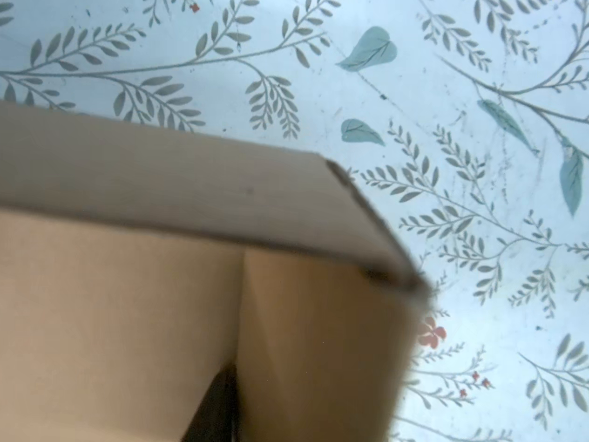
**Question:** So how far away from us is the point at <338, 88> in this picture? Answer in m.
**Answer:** 0.152 meters.

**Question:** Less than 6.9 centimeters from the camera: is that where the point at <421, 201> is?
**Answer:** No.

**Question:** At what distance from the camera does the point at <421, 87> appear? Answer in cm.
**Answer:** 16.2 centimeters.

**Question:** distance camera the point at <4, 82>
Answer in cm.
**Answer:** 11.7 centimeters.

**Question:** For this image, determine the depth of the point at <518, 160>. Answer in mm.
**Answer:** 175 millimeters.

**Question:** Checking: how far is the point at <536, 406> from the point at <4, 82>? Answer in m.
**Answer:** 0.288 meters.

